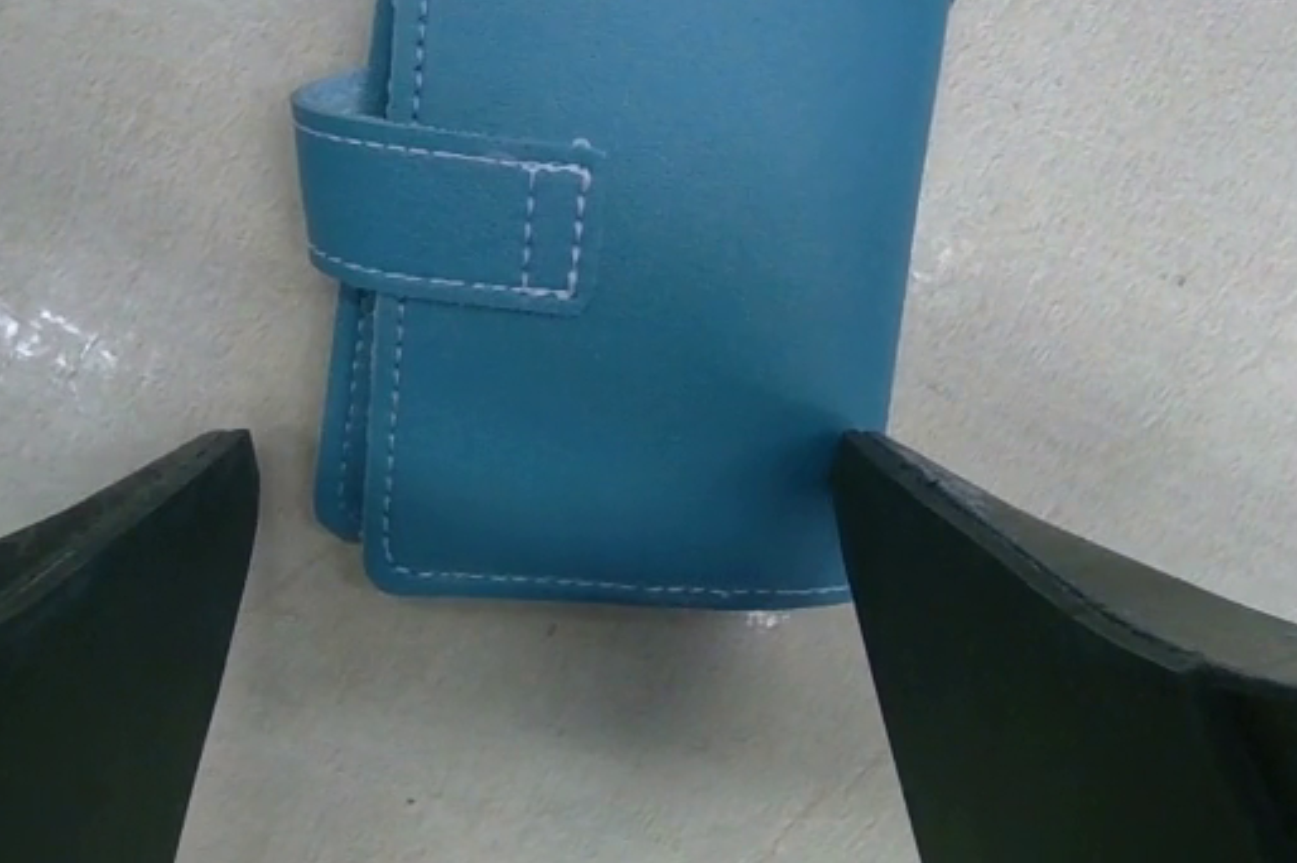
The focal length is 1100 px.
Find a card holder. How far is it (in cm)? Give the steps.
Pixel: (609, 160)
Opposite edges: (302, 168), (906, 254)
Apparent size = sqrt((906 - 302)^2 + (254 - 168)^2) = 610 px
Real size ≈ 8.0 cm
Depth = focal length * real size / apparent size = 1100 * 8.0 / 610 = 14.4 cm
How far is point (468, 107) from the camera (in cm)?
13.7
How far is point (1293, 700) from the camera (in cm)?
5.9
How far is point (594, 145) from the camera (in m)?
0.139
